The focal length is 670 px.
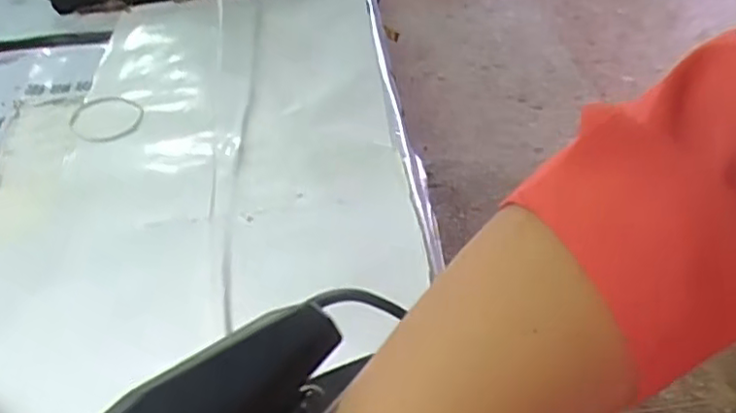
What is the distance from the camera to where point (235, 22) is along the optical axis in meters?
0.531

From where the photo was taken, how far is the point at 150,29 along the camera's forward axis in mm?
580

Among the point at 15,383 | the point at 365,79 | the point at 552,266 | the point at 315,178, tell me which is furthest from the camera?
the point at 365,79

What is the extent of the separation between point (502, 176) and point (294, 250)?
808mm

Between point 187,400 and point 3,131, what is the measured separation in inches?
14.71

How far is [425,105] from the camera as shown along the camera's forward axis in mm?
1144

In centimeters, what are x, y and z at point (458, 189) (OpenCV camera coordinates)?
(15.2, -2.8, 111.7)

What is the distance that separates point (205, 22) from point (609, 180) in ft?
1.335

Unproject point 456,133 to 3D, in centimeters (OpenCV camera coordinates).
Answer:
(15.4, -12.7, 115.4)

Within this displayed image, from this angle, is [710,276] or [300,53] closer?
[710,276]

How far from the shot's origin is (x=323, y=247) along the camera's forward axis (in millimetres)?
390

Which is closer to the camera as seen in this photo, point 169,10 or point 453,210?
point 169,10

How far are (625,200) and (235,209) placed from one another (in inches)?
9.78

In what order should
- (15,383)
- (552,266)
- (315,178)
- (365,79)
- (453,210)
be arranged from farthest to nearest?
(453,210)
(365,79)
(315,178)
(15,383)
(552,266)

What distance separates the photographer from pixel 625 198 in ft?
0.748

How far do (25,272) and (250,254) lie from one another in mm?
127

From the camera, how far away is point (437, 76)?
3.716 ft

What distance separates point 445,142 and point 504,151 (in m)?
0.103

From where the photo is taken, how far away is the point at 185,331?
13.42 inches

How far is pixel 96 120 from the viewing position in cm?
48.8

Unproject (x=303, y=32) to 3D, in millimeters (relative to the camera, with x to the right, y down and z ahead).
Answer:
(-51, -139, 530)

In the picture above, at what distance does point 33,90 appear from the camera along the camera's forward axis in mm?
521
